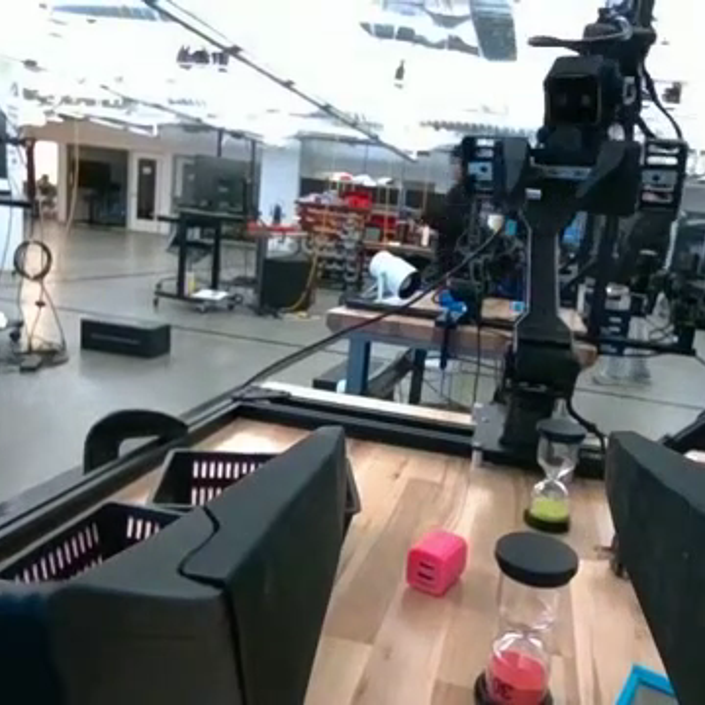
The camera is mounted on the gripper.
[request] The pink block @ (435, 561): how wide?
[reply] about 5.3 cm
